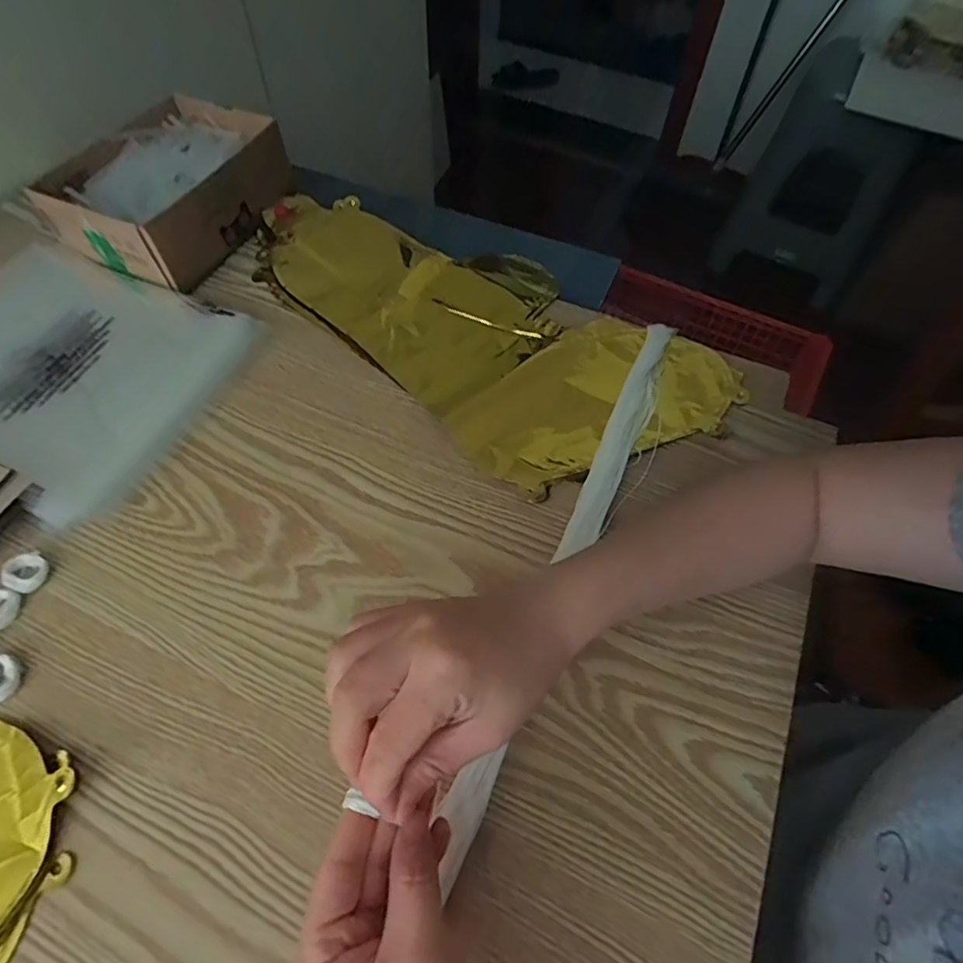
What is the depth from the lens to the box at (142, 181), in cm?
53.5
